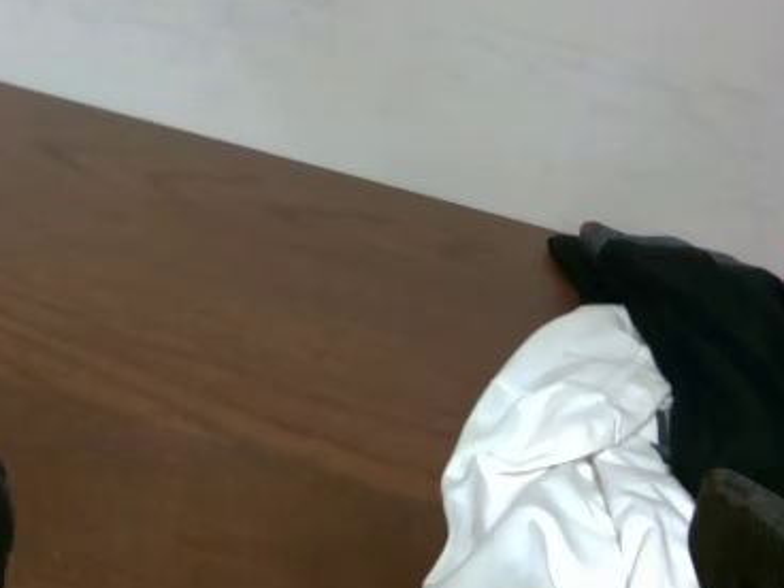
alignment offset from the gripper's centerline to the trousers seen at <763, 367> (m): right 0.243; down 0.152
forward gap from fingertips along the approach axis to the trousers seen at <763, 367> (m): 0.276
